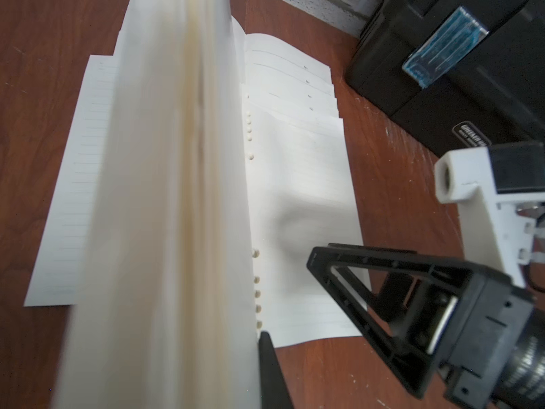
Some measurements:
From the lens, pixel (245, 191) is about 9 inches away.
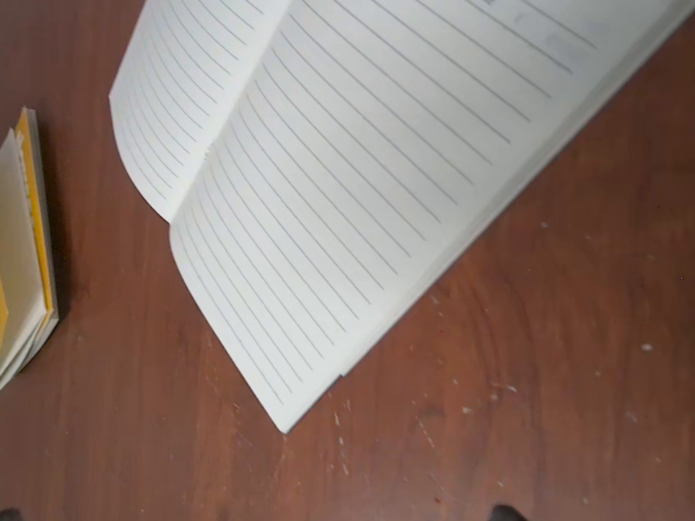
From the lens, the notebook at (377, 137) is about 8 inches away.
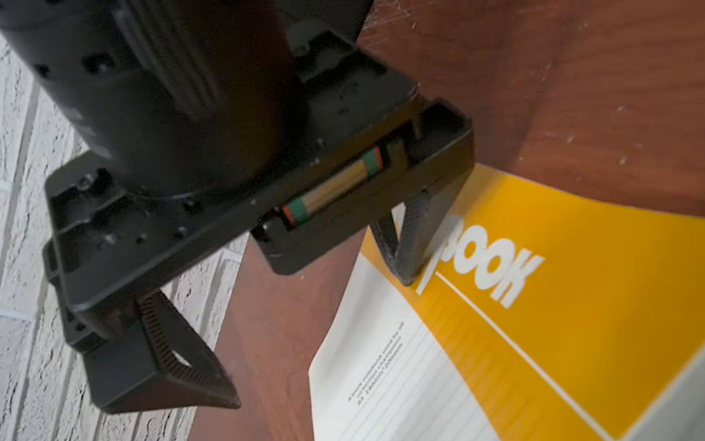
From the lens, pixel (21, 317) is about 21 inches away.
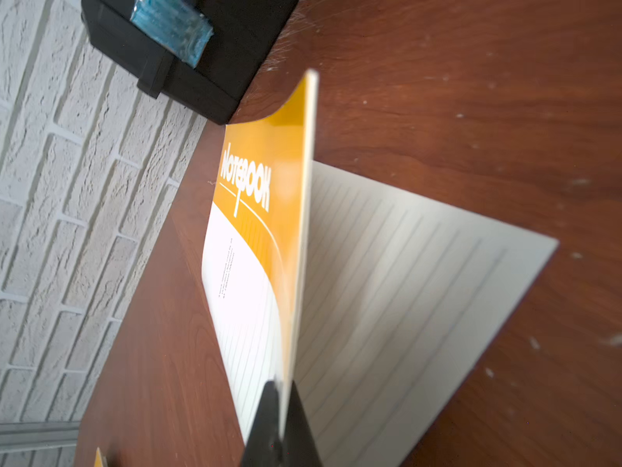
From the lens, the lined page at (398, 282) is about 5 inches away.
